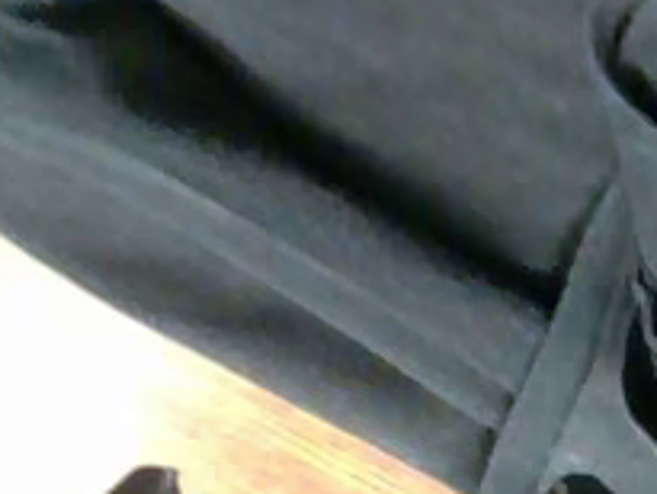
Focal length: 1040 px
From the viewpoint of this photo, the point at 270,14 is 15 cm away.
In this photo, of the point at 84,120 and the point at 290,351, the one closer to the camera is the point at 84,120.
The depth at the point at 495,248 is 16 cm.
Depth-wise, of the point at 562,65 and the point at 65,200, the nearer is the point at 562,65.
The point at 363,453 is at a depth of 22 cm.
